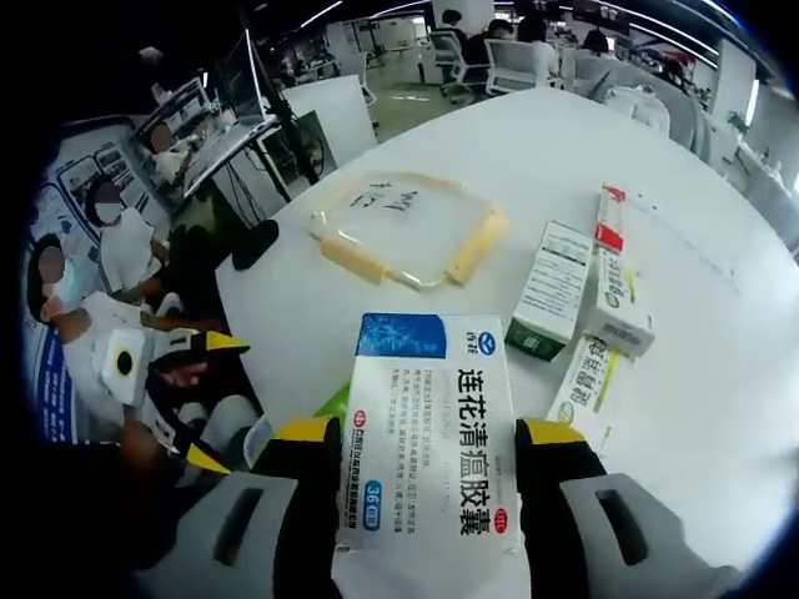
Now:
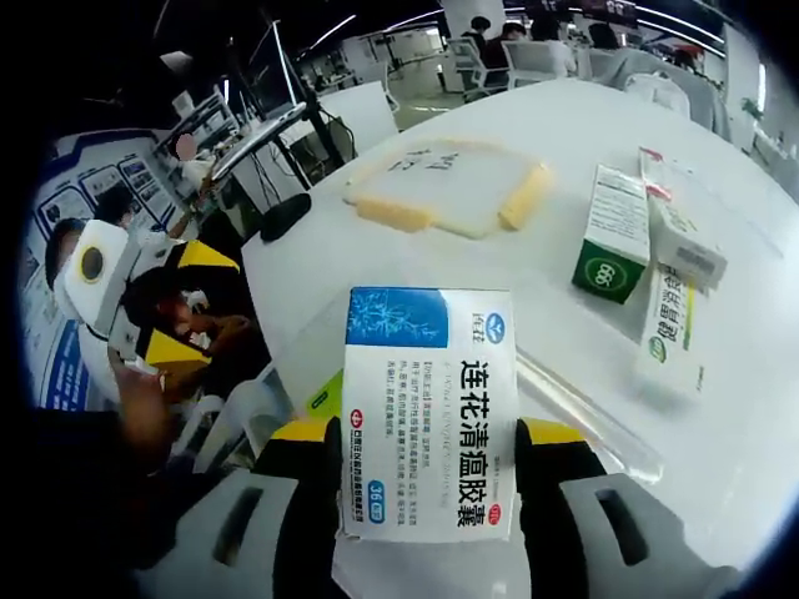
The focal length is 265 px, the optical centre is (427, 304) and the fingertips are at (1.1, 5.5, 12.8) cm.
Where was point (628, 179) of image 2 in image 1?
[576, 239]
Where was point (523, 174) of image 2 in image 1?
[476, 223]
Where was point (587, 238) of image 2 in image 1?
[515, 317]
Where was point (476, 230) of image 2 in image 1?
[424, 283]
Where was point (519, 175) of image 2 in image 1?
[472, 224]
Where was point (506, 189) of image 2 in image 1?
[457, 239]
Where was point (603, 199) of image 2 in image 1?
[542, 268]
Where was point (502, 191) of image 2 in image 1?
[453, 241]
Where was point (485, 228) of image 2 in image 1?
[432, 283]
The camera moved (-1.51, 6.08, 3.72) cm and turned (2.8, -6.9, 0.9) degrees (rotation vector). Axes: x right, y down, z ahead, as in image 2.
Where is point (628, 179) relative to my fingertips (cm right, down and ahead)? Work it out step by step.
Match in image 1: (576, 239)
Lens distortion: too large to triangulate
Estimated depth ≈ 17.0 cm
Right of the camera ≈ 18.5 cm
Down from the camera ≈ -11.5 cm
Offset = (right, down, depth) - fingertips = (18.5, -11.5, 17.0) - (1.1, 5.5, 12.8) = (17.4, -17.0, 4.2) cm
Would closing now pinch that exact spot? no
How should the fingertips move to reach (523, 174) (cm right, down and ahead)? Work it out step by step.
Match in image 1: (476, 223)
Lens distortion: too large to triangulate
Estimated depth ≈ 25.9 cm
Right of the camera ≈ 10.9 cm
Down from the camera ≈ -14.7 cm
Offset = (right, down, depth) - fingertips = (10.9, -14.7, 25.9) - (1.1, 5.5, 12.8) = (9.8, -20.2, 13.1) cm
Would closing now pinch that exact spot? no
